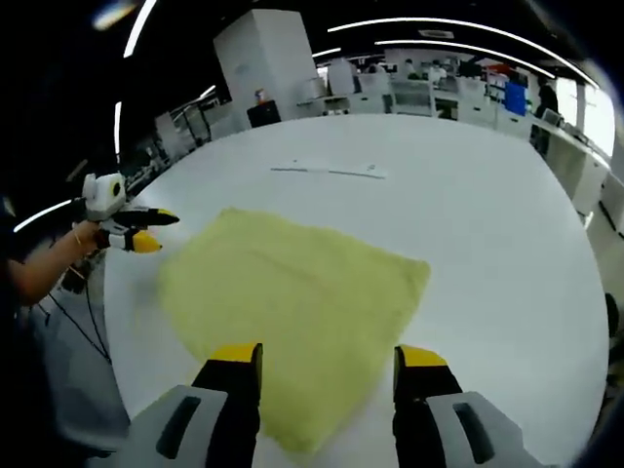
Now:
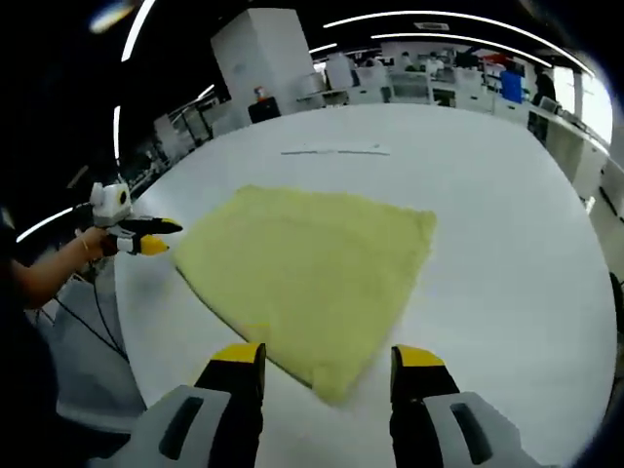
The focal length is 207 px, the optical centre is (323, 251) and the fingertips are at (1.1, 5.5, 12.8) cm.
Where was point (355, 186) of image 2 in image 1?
[343, 219]
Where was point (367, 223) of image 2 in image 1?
[351, 272]
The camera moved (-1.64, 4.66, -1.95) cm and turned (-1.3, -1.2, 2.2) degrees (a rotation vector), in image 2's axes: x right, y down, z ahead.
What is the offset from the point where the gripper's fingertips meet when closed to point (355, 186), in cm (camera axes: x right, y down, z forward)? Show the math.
In image 1: (343, 219)
Lens distortion: too large to triangulate
Depth ~ 30.3 cm
Right of the camera ~ 4.8 cm
Down from the camera ~ -9.9 cm
Offset = (right, down, depth) - fingertips = (4.8, -9.9, 30.3) - (1.1, 5.5, 12.8) = (3.7, -15.4, 17.5) cm
Between the fingers? no
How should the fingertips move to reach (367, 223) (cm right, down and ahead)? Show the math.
In image 1: (351, 272)
Lens distortion: small
Without the rotation = (351, 272) rotated by (1.3, 1.2, -2.2) degrees = (356, 266)
Shift in y = 266 - 223 = 43 px
Pixels from centre = 266 - 251 = 15 px
Depth = (focal length * move down - pixels from centre * move ahead) / shift = (207 * 4.66 - 15 * (-1.95)) / 43 = (964.62 - (-29.25)) / 43 = 993.87 / 43 = 23.1 cm
Right of the camera = (x - centre x) * depth / focal length = (367 - 323) * 23.1 / 207 = 4.9 cm
Down from the camera = (y - centre y) * depth / focal length = (223 - 251) * 23.1 / 207 = -3.1 cm
Offset = (right, down, depth) - fingertips = (4.9, -3.1, 23.1) - (1.1, 5.5, 12.8) = (3.8, -8.6, 10.3) cm
Between the fingers? no
